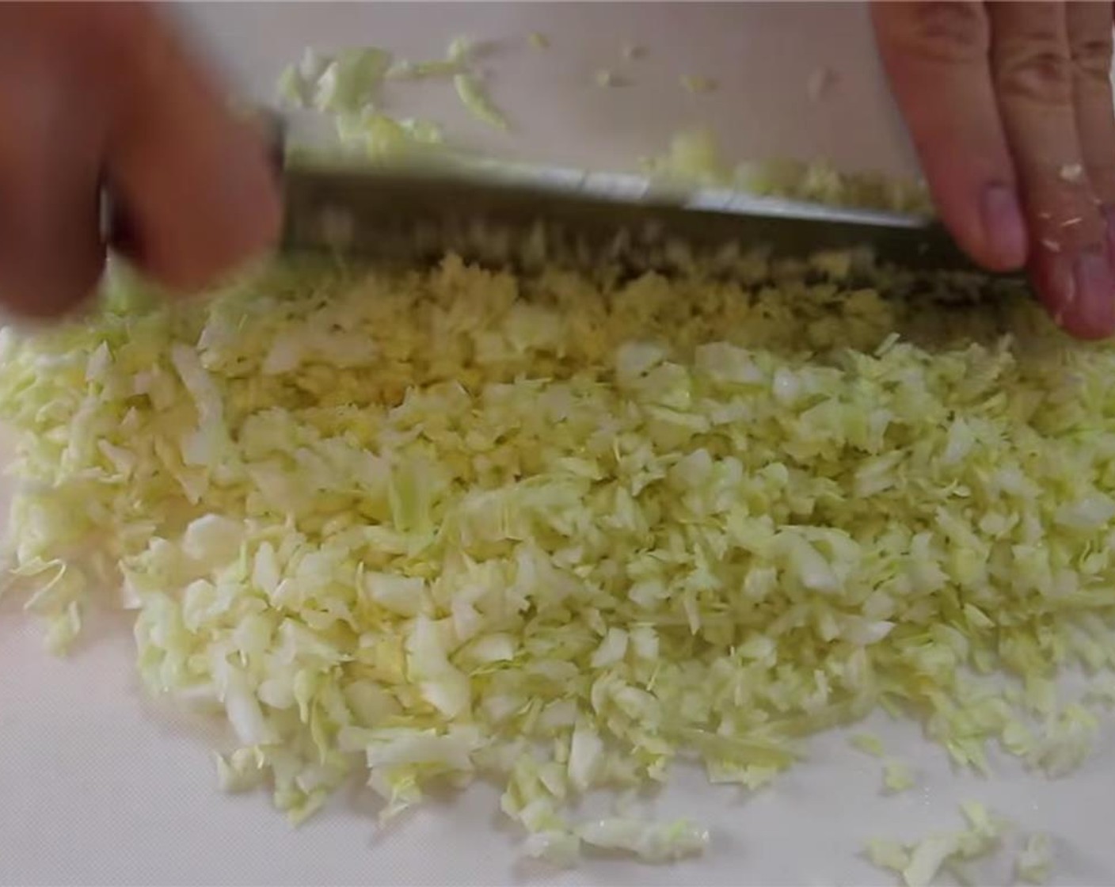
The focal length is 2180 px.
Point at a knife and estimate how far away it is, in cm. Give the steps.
Position in the image: (557, 218)
Endpoints: (109, 205), (972, 266)
Span in pixels = √((972 − 109)² + (266 − 205)²) = 865 px
True span ≈ 19.0 cm
Depth = focal length × true span / span in pixels = 2180 × 19.0 / 865 = 47.9 cm
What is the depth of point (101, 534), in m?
0.47
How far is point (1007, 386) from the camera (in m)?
0.48
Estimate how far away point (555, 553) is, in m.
0.45
